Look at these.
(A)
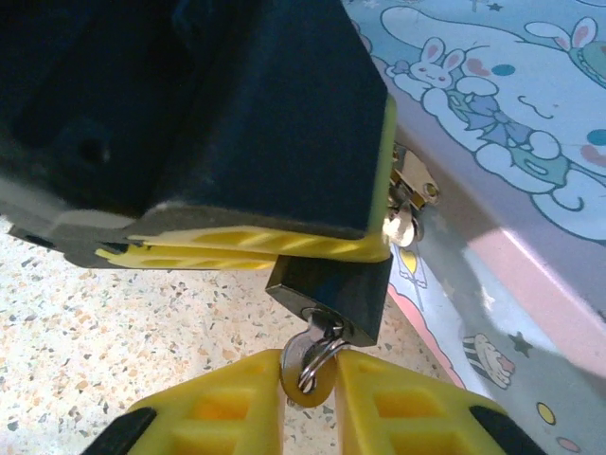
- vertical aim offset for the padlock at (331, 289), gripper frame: Up 2.3 cm
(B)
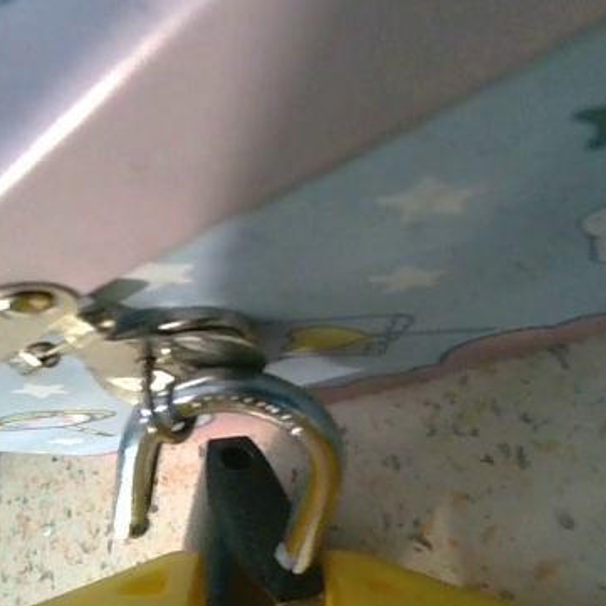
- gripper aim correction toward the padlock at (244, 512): Left 0.3 cm, then up 1.1 cm
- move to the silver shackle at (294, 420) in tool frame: Right 0.3 cm, then up 3.2 cm, then back 0.6 cm
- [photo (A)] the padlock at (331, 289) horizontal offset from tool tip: Right 0.5 cm
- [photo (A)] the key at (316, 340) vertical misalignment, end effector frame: Up 1.0 cm
